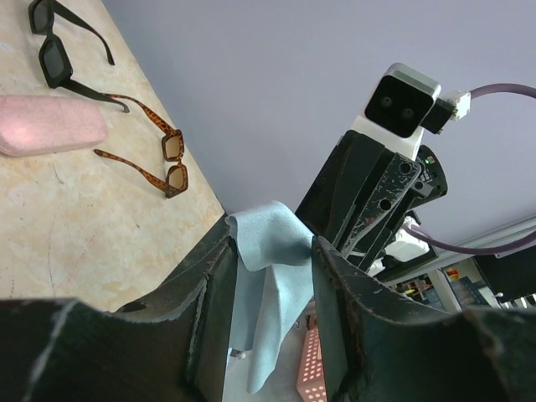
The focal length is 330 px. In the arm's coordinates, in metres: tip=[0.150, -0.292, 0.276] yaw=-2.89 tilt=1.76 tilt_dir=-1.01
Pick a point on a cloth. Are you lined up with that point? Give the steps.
Cloth: at (274, 275)
Where the gripper would land, going straight down: (260, 250)
Gap right in the image ~ 0.016 m
Gap up in the image ~ 0.000 m
Image right, in the arm's axes = (cos(yaw), sin(yaw)) = (cos(-2.89), sin(-2.89)) = (-0.969, -0.249)
Image up, in the arm's axes = (-sin(yaw), cos(yaw)) = (0.249, -0.969)
Move = gap right * image right + gap up * image up = 0.016 * (-0.969, -0.249) + 0.000 * (0.249, -0.969) = (-0.016, -0.004) m
Goal = tip + move = (0.150, -0.292) + (-0.016, -0.004) = (0.134, -0.296) m
Length of the move = sqrt((-0.016)**2 + (-0.004)**2) = 0.016 m
Lined up (within 0.02 m)? 0.016 < 0.02, so yes
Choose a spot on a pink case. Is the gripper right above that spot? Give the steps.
Pink case: at (38, 125)
Where the gripper would land, going straight down: (260, 250)
Gap right in the image ~ -0.131 m
Gap up in the image ~ 0.215 m
Image right, in the arm's axes = (cos(yaw), sin(yaw)) = (cos(-2.89), sin(-2.89)) = (-0.969, -0.249)
Image up, in the arm's axes = (-sin(yaw), cos(yaw)) = (0.249, -0.969)
Move = gap right * image right + gap up * image up = -0.131 * (-0.969, -0.249) + 0.215 * (0.249, -0.969) = (0.180, -0.176) m
Goal = tip + move = (0.150, -0.292) + (0.180, -0.176) = (0.330, -0.468) m
Length of the move = sqrt(0.180**2 + (-0.176)**2) = 0.252 m
Lined up (within 0.02 m)? 0.252 >= 0.02, so no
